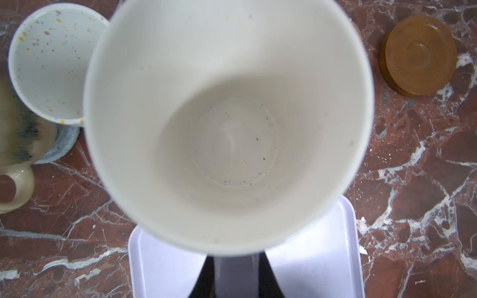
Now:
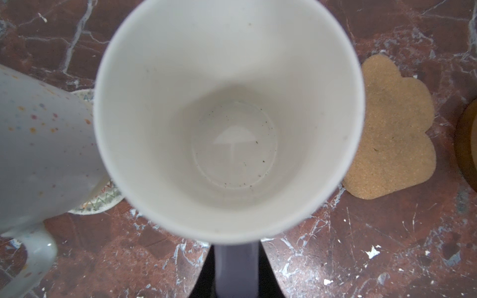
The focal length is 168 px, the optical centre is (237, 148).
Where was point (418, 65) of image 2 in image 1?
[351, 12]
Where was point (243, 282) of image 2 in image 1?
on the gripper
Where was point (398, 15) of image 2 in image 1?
out of view
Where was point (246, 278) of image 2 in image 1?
on the gripper
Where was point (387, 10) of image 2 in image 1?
out of view
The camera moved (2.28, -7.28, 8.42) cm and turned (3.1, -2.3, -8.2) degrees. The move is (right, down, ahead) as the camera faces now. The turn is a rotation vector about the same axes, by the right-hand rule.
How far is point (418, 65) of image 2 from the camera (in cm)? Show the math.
In image 1: (351, 12)
Lens distortion: small, but non-square pixels can throw off triangulation
Depth ≈ 16.9 cm
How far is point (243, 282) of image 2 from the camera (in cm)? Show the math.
In image 1: it moves with the camera, so can't triangulate
Depth ≈ 6.1 cm
